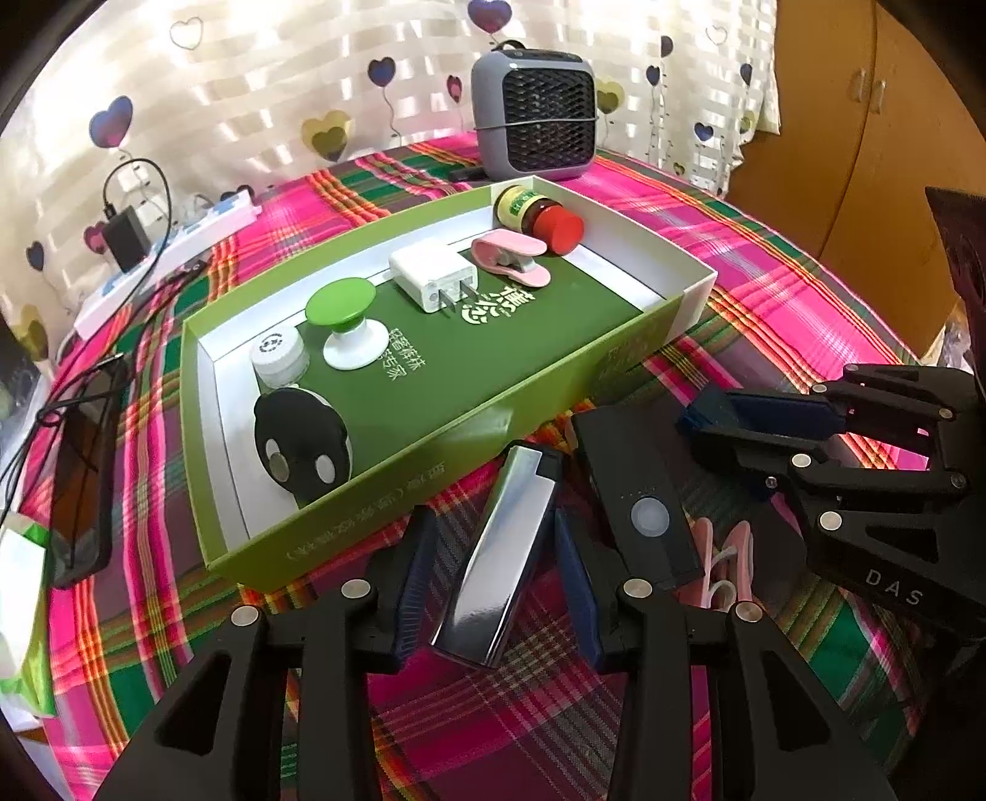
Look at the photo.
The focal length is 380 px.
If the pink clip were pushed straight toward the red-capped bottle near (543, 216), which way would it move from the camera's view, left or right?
left
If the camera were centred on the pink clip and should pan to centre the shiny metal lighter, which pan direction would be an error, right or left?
right
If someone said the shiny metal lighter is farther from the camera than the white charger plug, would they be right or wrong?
wrong
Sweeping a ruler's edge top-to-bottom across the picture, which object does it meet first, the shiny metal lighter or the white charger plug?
the white charger plug
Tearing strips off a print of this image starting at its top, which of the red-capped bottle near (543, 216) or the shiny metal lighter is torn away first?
the red-capped bottle
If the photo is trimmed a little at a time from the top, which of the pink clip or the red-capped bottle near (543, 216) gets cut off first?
the red-capped bottle
